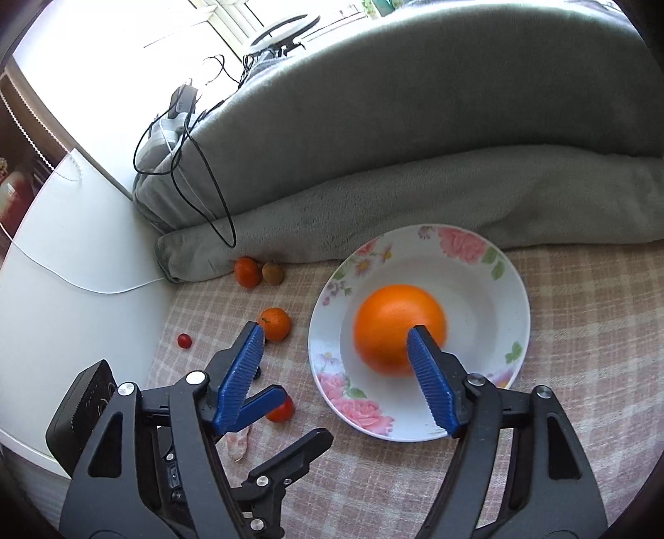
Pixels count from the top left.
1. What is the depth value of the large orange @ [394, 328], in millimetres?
Roughly 149 millimeters.
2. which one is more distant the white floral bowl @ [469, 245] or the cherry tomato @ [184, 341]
The cherry tomato, it's more distant.
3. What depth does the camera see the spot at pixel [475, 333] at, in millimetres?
About 170 millimeters.
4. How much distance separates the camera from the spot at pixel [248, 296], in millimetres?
Its depth is about 346 millimeters.
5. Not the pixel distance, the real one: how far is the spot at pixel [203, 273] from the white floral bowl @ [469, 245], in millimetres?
Somewhere around 415 millimeters.
